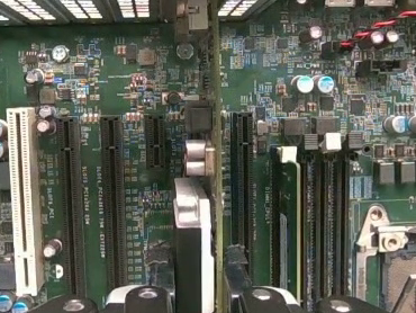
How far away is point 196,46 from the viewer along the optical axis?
0.681ft

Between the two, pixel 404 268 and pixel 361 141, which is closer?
pixel 361 141

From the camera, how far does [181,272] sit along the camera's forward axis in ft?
0.476

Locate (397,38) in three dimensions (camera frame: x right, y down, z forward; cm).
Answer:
(8.7, -5.5, 20.9)

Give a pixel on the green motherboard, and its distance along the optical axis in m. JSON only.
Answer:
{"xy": [351, 77], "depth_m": 0.219}

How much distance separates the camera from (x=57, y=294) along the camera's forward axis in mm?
215

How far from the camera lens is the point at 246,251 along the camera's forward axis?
22.1 centimetres

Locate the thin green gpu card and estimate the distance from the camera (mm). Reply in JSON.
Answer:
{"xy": [193, 240], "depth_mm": 143}

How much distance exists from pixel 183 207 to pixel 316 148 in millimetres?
81

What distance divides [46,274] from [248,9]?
0.509 ft

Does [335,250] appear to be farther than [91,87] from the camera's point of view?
Yes

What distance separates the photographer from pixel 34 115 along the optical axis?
0.645ft

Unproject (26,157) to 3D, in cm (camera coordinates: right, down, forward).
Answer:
(-8.2, 0.1, 19.4)

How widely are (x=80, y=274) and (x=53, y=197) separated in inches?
1.58

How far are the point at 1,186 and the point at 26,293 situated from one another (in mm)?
51

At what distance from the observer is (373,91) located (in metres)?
0.221

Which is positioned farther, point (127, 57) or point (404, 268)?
point (404, 268)

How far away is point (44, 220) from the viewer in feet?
0.687

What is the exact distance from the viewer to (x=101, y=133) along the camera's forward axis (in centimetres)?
20.6
